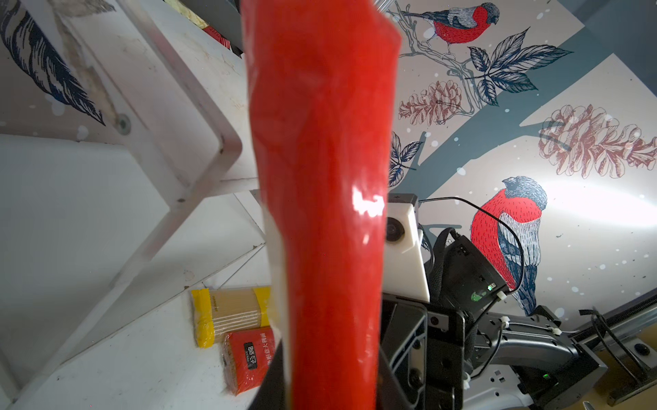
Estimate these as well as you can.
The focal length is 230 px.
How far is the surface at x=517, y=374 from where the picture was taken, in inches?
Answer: ~14.8 in
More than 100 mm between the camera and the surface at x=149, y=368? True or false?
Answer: true
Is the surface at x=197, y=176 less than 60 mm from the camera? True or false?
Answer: false
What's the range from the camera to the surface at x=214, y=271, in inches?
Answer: ~11.2 in
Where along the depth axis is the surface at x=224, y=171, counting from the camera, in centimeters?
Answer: ~9.0 cm
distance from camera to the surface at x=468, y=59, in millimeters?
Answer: ~625 mm
